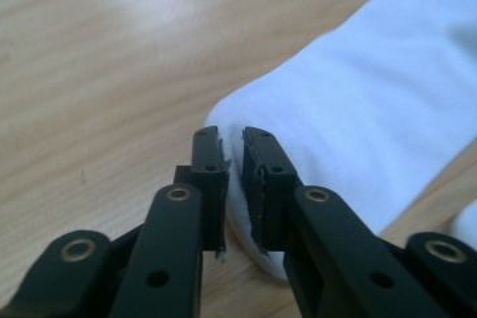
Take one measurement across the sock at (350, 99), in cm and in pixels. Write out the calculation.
Physical span ≈ 9.1 cm
Endpoints: (312, 41), (416, 196)
Span in the image = √((416 − 312)² + (196 − 41)²) = 187 px
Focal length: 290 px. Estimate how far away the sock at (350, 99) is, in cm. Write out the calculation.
Distance = focal length × physical span ÷ span in the image = 290 × 9.1 ÷ 187 = 14.1 cm
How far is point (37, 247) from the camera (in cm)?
11.6
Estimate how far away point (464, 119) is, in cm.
12.9
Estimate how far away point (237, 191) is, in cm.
10.4
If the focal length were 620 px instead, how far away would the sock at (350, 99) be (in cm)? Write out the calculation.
Distance = focal length × physical span ÷ span in the image = 620 × 9.1 ÷ 187 = 30.2 cm
